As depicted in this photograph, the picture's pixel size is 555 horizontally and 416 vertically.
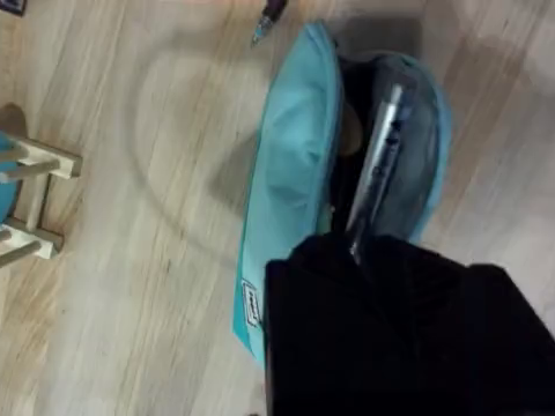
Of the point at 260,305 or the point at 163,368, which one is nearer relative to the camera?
the point at 260,305

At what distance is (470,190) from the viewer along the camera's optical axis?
311 mm

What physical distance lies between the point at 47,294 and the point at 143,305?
84 mm

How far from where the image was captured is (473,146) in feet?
0.998

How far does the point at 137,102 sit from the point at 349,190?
6.63 inches

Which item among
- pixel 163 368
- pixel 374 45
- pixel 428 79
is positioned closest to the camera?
pixel 428 79

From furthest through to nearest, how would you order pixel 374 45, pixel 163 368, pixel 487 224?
pixel 163 368 > pixel 487 224 > pixel 374 45

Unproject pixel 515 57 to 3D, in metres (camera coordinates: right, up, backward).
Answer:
(0.159, 0.101, -0.291)

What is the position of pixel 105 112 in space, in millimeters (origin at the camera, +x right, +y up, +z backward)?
(-129, 72, -312)

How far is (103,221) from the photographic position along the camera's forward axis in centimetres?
33.1

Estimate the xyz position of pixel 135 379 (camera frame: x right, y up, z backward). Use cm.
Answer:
(-12.4, -15.0, -36.0)

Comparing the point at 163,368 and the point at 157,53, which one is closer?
the point at 157,53

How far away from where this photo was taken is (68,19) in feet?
0.981

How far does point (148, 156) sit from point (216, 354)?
0.172 meters

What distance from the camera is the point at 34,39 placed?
0.996 feet

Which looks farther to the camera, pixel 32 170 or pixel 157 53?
pixel 157 53

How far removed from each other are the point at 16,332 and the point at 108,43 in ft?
0.844

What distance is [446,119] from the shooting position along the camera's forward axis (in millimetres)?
225

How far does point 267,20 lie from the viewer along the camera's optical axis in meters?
0.286

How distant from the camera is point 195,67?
0.991 feet

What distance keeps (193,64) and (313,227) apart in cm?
15.6

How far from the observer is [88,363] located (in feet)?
1.180

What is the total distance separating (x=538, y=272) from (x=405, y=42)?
19.5 centimetres
